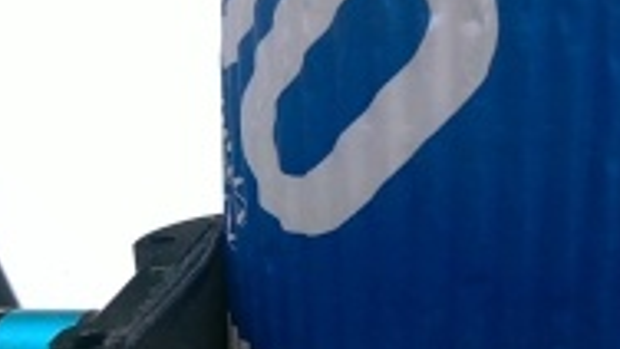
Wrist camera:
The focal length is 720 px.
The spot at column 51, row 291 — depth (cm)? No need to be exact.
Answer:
25
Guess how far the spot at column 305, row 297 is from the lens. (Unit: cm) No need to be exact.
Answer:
6
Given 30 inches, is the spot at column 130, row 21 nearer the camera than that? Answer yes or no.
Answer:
yes
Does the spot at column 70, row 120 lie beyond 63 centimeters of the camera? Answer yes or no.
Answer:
no
